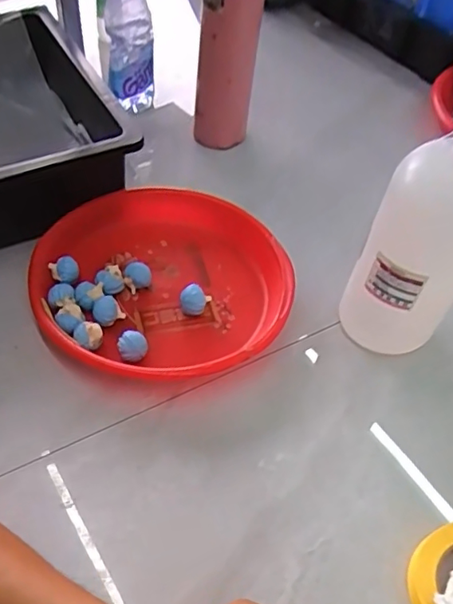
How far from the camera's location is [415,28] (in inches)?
33.65

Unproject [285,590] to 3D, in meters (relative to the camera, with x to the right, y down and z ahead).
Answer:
(0.046, 0.222, 0.373)

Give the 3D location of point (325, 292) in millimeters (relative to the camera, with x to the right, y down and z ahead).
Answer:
(100, 1, 599)

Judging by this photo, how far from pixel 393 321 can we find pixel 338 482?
0.151m

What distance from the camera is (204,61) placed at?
0.695m

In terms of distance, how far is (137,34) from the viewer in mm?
750

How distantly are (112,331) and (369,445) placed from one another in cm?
26.2

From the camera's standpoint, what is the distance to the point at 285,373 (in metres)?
0.524

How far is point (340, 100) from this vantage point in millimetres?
851

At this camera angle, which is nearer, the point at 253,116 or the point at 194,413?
the point at 194,413

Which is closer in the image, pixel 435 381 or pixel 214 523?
pixel 214 523

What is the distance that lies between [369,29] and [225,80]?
33.0cm

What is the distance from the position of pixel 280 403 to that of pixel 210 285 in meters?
0.152

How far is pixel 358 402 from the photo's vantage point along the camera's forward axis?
50.9 cm

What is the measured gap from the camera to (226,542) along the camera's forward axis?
0.392m

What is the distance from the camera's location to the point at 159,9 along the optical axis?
3.889 feet

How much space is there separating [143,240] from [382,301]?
26.1 centimetres

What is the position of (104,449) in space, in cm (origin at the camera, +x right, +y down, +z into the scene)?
(-10.7, 13.2, 44.0)

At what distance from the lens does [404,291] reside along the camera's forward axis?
0.481m

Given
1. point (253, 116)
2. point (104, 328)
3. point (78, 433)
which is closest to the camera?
point (78, 433)

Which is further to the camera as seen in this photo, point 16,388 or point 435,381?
point 435,381

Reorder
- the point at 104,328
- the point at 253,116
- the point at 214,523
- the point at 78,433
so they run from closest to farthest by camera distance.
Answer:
the point at 214,523 → the point at 78,433 → the point at 104,328 → the point at 253,116

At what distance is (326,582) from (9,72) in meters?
0.737
